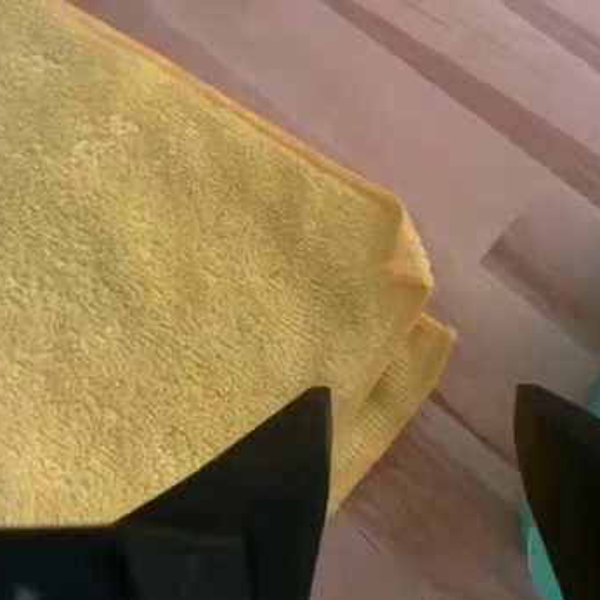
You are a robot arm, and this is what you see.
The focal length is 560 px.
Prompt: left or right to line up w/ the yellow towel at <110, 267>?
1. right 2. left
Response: 2. left

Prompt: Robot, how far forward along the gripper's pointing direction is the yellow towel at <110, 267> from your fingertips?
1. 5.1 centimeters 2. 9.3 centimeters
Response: 2. 9.3 centimeters

